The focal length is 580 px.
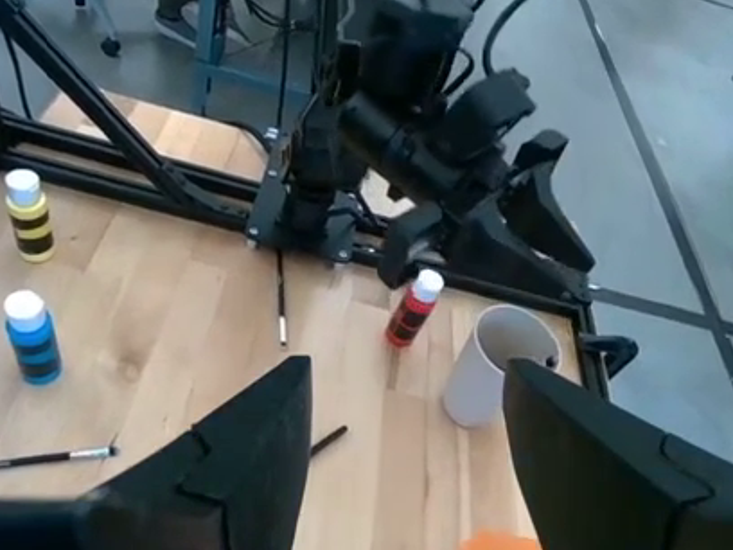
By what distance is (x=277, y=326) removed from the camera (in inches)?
24.55

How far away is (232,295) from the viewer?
0.633m

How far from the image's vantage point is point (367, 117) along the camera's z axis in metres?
0.420

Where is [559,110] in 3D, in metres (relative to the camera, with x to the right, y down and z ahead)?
(0.961, -0.819, 2.926)

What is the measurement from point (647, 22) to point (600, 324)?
302.3 cm

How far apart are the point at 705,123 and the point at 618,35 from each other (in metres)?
0.894

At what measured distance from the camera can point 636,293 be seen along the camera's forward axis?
2.180 meters

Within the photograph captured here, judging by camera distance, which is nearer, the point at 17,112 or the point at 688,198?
the point at 17,112

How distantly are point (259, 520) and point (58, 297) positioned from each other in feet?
1.910

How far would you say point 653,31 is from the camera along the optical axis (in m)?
3.987

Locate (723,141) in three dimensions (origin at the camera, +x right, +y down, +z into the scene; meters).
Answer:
(1.958, -0.735, 3.218)

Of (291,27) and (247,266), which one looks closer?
(247,266)

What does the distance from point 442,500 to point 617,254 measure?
2.000 m

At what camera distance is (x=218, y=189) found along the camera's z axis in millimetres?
714

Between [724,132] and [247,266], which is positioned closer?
[247,266]

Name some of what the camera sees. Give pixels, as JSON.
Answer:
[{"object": "beige cup", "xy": [496, 365]}]

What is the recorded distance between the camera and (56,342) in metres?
0.500

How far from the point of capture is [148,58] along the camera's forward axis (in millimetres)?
2248
